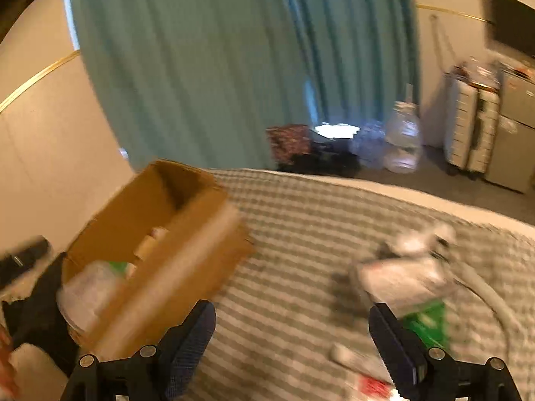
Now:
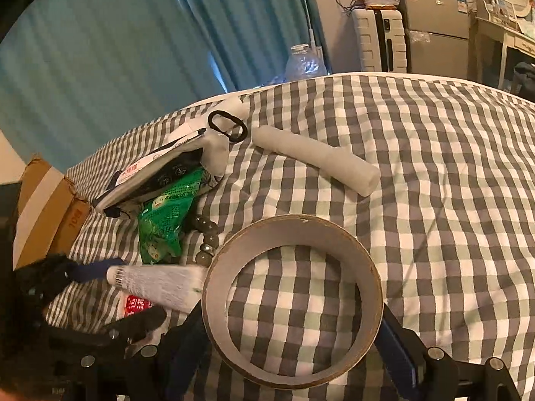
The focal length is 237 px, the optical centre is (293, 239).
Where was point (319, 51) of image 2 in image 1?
[412, 109]
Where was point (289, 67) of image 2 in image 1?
[389, 123]
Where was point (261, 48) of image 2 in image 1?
[358, 89]
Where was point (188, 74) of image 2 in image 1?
[286, 96]
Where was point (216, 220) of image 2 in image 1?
hidden
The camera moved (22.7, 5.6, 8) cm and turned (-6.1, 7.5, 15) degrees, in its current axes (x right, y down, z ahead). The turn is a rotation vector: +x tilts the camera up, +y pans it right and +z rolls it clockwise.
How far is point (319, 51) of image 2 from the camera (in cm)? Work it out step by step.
In image 1: (412, 109)
Lens distortion: too large to triangulate
Depth by eye ~ 129.7 cm
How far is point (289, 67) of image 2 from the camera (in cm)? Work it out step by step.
In image 1: (389, 123)
Lens distortion: too large to triangulate
Depth by eye ~ 109.2 cm
